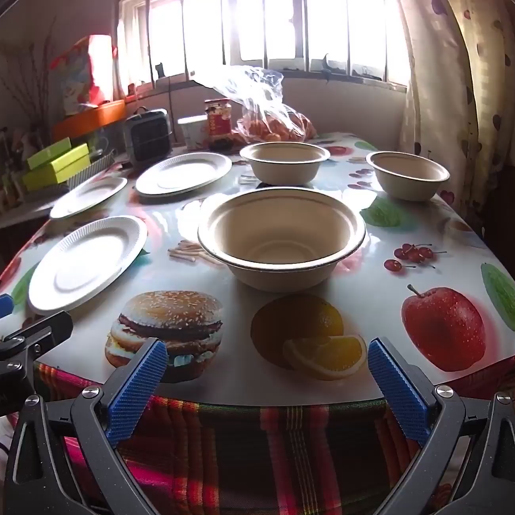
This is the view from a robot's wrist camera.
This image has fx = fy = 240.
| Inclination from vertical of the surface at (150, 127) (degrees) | 1 |
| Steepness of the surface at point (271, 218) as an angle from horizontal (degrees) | 53 |
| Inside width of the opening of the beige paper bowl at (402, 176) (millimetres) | 115 |
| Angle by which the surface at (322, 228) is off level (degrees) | 60 |
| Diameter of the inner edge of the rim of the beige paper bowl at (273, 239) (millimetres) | 122 |
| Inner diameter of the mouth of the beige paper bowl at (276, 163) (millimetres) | 120 |
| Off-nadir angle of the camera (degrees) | 51 |
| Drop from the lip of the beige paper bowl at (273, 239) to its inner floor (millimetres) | 47 |
